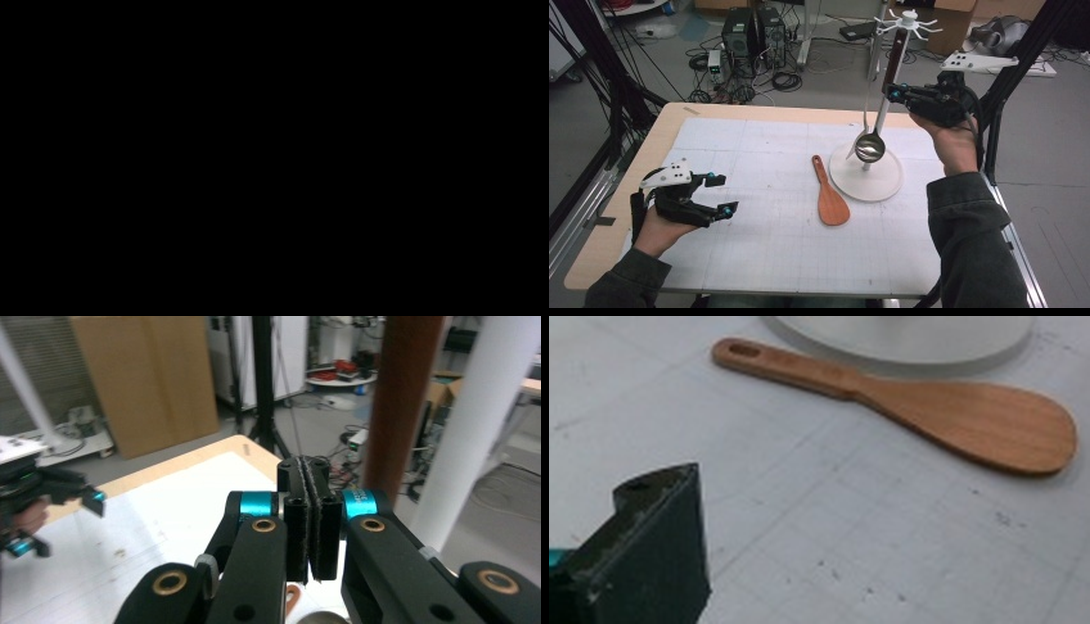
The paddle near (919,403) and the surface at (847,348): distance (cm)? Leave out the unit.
6.2
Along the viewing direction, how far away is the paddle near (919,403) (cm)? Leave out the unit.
34.6
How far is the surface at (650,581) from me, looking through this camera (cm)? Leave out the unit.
7.9
